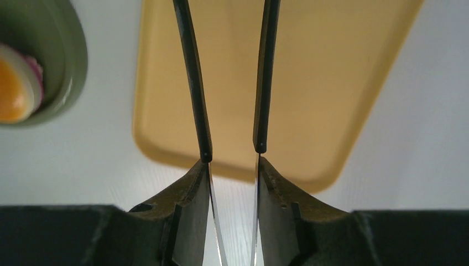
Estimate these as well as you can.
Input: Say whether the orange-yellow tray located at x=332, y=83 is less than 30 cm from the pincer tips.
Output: yes
